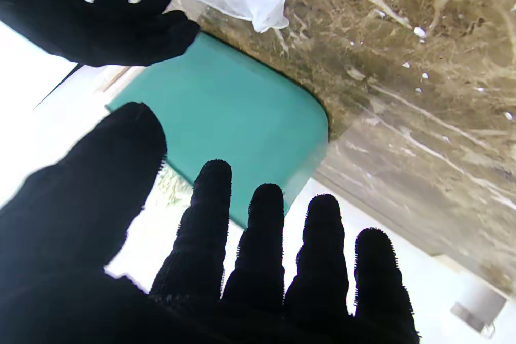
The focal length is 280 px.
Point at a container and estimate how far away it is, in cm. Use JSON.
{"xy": [230, 123], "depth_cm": 28.2}
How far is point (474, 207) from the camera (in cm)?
25.9
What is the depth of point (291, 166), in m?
0.276
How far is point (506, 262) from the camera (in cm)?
30.6
